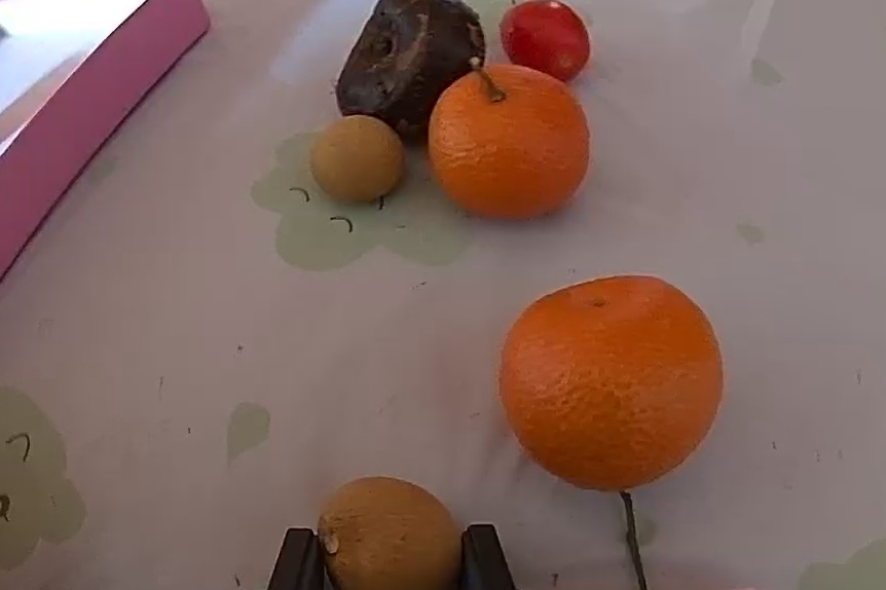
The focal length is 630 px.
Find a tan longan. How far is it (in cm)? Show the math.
Location: (385, 552)
Opposite edges: (324, 548), (459, 548)
Size in the image = 459 - 324 = 135 px
Real size ≈ 2.5 cm
Depth = focal length * real size / size in the image = 630 * 2.5 / 135 = 11.7 cm
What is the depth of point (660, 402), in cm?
9.7
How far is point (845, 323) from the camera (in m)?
0.126
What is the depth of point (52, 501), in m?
0.145
